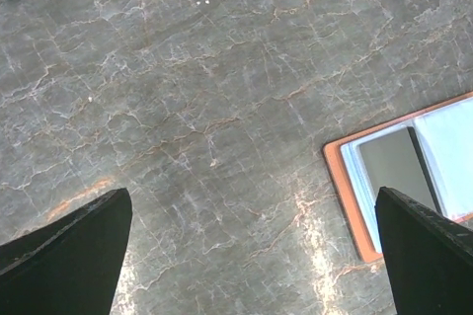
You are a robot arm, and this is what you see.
In the camera's view, would moving the gripper a little to the left bring it sideways nearer to the dark grey VIP card located at 392,155?
=> no
Going to the dark grey VIP card located at 392,155 and then back again, does the gripper move leftward first, in the camera's view?
=> no
